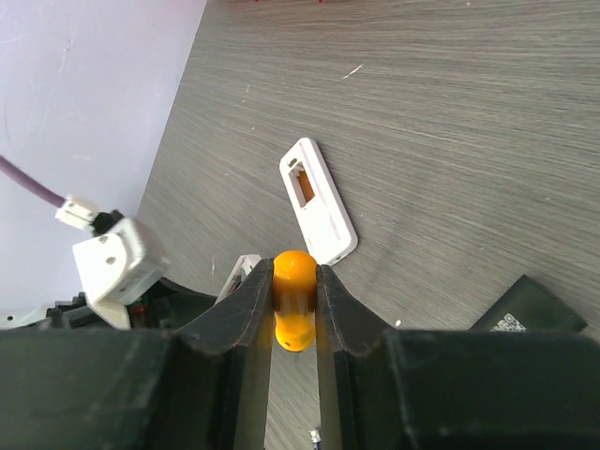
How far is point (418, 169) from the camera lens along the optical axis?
0.290m

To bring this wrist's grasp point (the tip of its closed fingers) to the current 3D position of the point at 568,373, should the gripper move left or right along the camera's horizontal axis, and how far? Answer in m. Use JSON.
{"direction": "right", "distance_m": 0.026}

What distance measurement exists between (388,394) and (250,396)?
1.63 inches

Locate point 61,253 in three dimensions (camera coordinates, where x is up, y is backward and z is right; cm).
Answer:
(-5.9, -73.5, -48.5)

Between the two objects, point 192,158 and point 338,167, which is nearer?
point 338,167

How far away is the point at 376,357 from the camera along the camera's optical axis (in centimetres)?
3.7

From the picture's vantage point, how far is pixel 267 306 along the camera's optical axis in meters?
0.101

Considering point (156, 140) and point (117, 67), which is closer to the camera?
point (117, 67)

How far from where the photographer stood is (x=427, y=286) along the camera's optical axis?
0.884 ft

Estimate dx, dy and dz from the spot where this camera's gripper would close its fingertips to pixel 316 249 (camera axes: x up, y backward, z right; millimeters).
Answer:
(-5, -180, 16)

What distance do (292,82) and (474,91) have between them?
0.720 feet

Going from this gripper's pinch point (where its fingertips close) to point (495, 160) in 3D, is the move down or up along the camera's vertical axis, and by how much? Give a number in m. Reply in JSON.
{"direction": "up", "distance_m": 0.062}

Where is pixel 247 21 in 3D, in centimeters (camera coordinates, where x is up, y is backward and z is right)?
(29.4, -52.6, -7.8)

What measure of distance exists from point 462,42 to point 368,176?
126 millimetres

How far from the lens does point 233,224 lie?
0.465 m

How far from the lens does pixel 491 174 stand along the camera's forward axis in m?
0.250

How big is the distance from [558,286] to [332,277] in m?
0.169

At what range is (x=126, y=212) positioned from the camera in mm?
773

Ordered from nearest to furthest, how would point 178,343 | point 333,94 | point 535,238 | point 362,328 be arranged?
point 178,343, point 362,328, point 535,238, point 333,94

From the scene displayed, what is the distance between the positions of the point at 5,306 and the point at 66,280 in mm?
109

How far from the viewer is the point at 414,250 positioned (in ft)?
0.924

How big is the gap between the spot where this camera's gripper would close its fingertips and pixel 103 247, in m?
0.138

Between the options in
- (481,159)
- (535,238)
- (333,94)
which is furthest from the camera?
(333,94)

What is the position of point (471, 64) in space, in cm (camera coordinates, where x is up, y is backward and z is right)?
(12.0, -27.3, 12.7)

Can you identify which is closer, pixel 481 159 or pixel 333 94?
pixel 481 159

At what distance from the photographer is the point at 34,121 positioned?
0.617 m

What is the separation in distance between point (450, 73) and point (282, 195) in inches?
7.97
